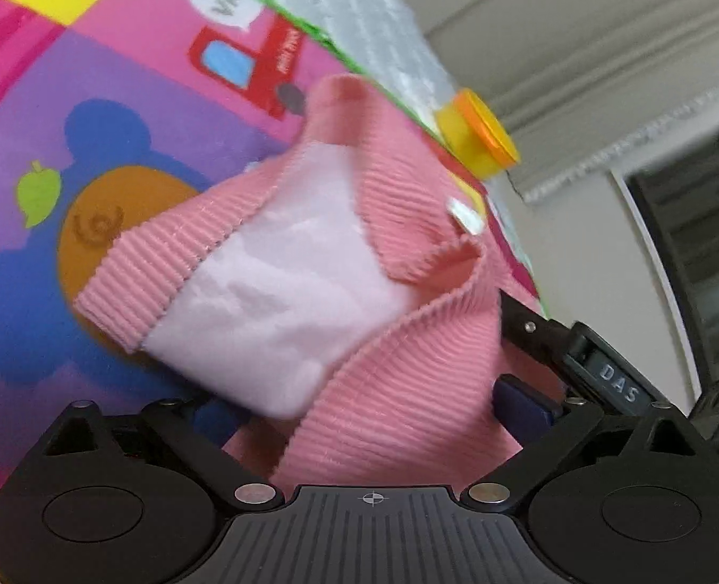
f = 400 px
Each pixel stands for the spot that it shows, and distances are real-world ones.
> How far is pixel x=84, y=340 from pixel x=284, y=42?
25.2 cm.
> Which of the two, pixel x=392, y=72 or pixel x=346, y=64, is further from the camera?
Pixel x=392, y=72.
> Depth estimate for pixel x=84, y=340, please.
10.6 cm.
